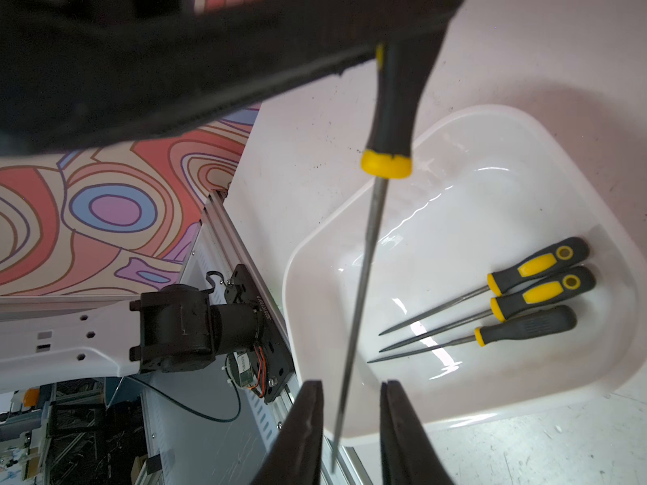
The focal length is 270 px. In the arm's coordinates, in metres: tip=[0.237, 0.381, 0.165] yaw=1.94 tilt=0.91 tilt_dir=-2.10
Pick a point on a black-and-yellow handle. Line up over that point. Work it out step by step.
Black-and-yellow handle: pixel (567, 253)
Spot straight below the gripper: (481, 345)
Gap right in the image ~ 0.062 m
Gap up in the image ~ 0.060 m
Image right, in the arm's axes = (cos(yaw), sin(yaw)) = (cos(1.94), sin(1.94)) = (-0.361, 0.933)
Image up, in the arm's axes = (-sin(yaw), cos(yaw)) = (-0.933, -0.361)
Move = gap right * image right + gap up * image up = 0.062 * (-0.361, 0.933) + 0.060 * (-0.933, -0.361) = (-0.078, 0.036) m
Target = tip + move = (0.237, 0.381) + (-0.078, 0.036) = (0.159, 0.417) m
Length of the move = sqrt((-0.078)**2 + 0.036**2) = 0.086 m
Lined up before moving (within 0.02 m)? 0.086 >= 0.02, so no
